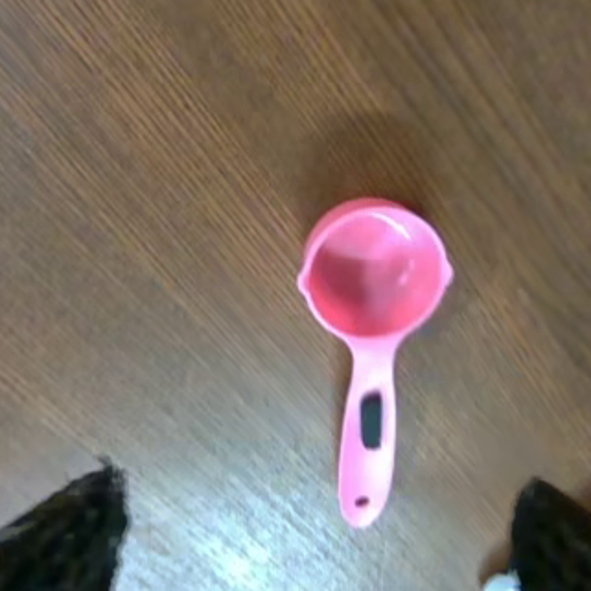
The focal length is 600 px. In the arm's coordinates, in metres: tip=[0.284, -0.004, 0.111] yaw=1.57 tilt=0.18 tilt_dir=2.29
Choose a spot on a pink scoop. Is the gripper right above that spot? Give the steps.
Pink scoop: at (374, 277)
Spot straight below the gripper: (278, 277)
Error right in the picture: about 0.033 m
Error up in the picture: about 0.001 m
Picture right, in the arm's axes = (cos(yaw), sin(yaw)) = (cos(1.57), sin(1.57)) = (0.001, 1.000)
Picture up, in the arm's axes = (-sin(yaw), cos(yaw)) = (-1.000, 0.001)
Move = error right * picture right + error up * picture up = 0.033 * (0.001, 1.000) + 0.001 * (-1.000, 0.001) = (-0.001, 0.033) m
Goal = tip + move = (0.284, -0.004) + (-0.001, 0.033) = (0.283, 0.029) m
Length of the move = sqrt((-0.001)^2 + 0.033^2) = 0.033 m
Lined up (within 0.02 m)? 0.033 >= 0.02, so no
